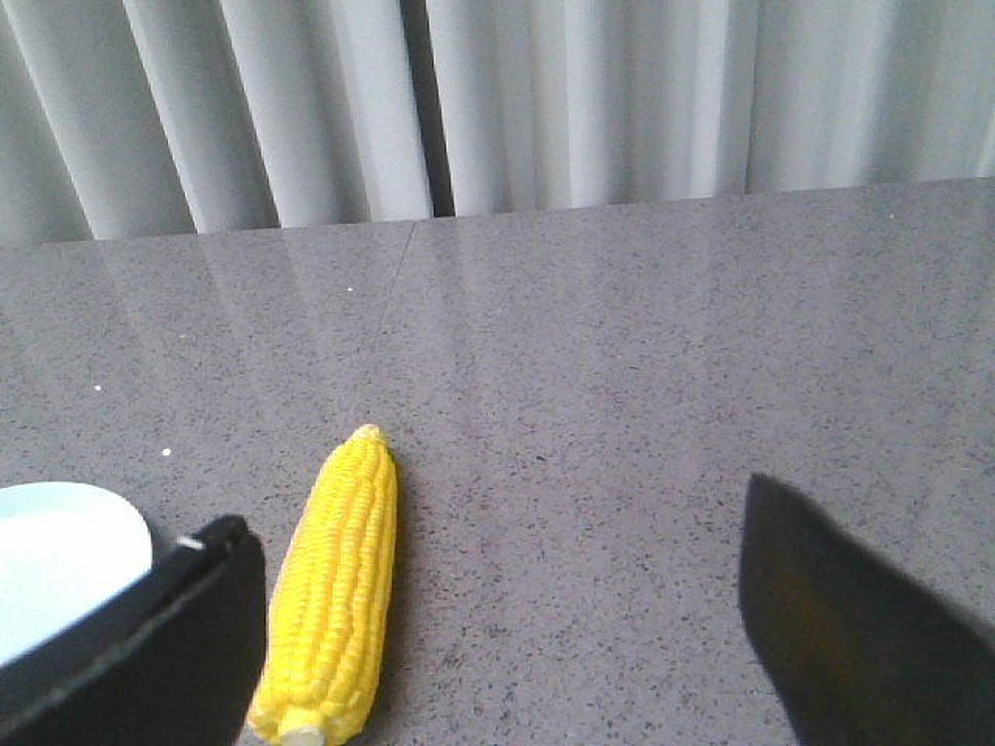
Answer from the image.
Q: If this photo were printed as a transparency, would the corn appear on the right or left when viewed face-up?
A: left
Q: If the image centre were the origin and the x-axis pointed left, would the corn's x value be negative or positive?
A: positive
